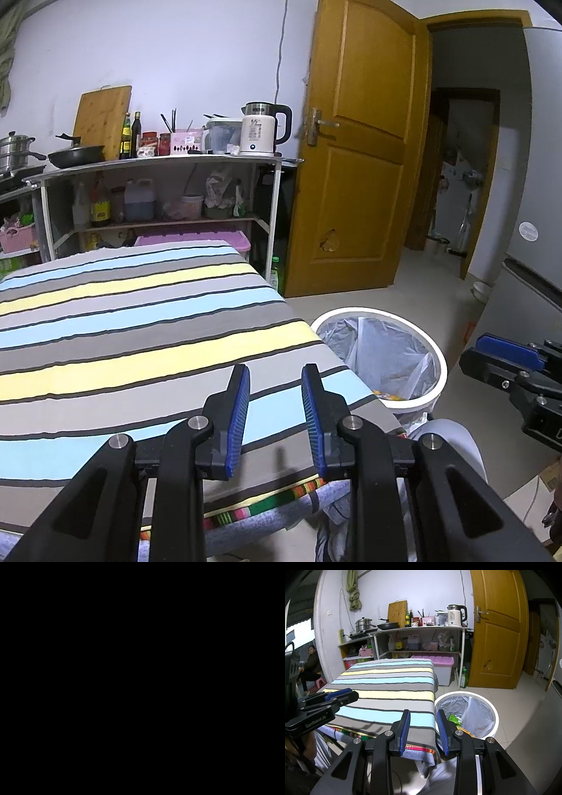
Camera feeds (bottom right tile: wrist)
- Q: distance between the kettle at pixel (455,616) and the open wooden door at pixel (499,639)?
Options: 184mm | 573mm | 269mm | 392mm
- 573mm
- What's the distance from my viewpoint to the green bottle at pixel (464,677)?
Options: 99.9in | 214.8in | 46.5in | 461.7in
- 46.5in
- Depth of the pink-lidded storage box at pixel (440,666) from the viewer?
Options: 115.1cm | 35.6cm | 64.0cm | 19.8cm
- 115.1cm
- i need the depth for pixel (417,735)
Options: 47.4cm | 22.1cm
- 22.1cm
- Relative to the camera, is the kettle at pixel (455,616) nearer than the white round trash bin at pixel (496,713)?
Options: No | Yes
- No
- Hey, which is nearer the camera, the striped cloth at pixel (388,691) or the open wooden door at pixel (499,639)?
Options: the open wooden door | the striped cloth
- the striped cloth
